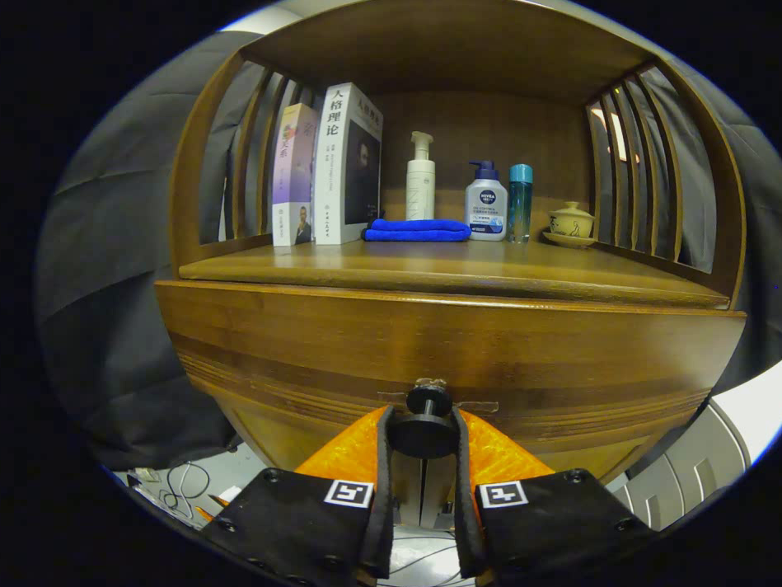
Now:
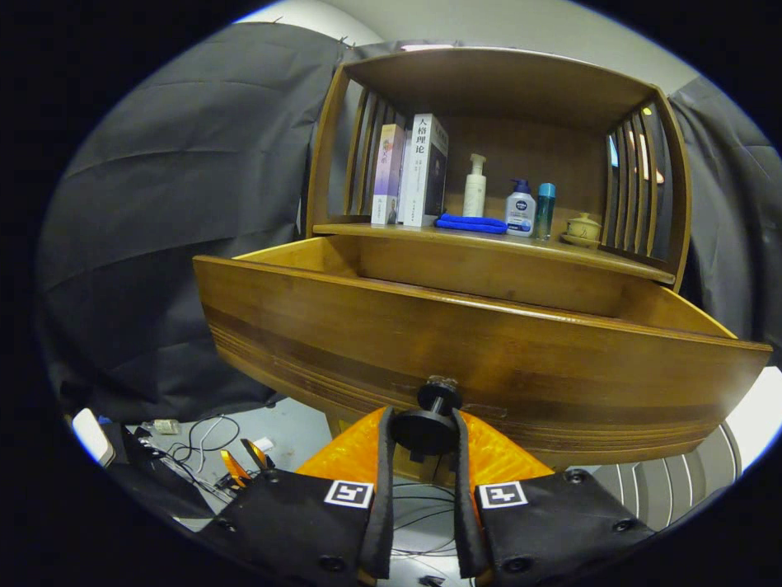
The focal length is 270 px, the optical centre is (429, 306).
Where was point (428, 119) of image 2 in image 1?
[345, 89]
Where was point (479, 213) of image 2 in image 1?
[428, 213]
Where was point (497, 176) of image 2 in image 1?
[449, 161]
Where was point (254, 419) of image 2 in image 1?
[219, 465]
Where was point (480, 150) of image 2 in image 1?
[426, 129]
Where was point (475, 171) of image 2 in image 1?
[419, 155]
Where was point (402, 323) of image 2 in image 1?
moved
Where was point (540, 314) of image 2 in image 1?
moved
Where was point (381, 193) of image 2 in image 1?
[282, 200]
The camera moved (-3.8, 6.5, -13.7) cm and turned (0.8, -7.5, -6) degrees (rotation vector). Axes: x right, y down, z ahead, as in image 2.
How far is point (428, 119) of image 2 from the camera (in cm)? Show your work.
In image 1: (345, 89)
Lens distortion: too large to triangulate
Depth ≈ 35.8 cm
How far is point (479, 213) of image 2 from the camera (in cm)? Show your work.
In image 1: (428, 213)
Lens distortion: too large to triangulate
Depth ≈ 49.3 cm
